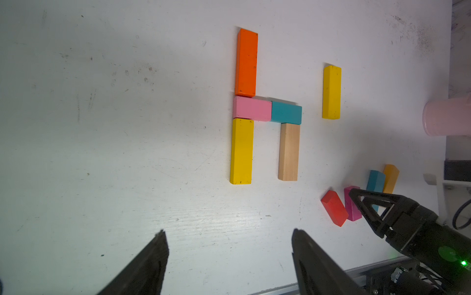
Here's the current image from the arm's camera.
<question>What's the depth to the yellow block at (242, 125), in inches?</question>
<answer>9.4 in</answer>
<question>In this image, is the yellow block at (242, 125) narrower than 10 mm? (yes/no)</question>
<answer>No</answer>
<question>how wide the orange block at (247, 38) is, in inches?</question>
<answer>1.2 in</answer>
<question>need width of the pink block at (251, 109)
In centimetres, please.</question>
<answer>2.9 cm</answer>
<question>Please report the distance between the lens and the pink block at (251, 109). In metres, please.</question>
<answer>0.242 m</answer>
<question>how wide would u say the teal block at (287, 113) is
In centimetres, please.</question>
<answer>2.8 cm</answer>
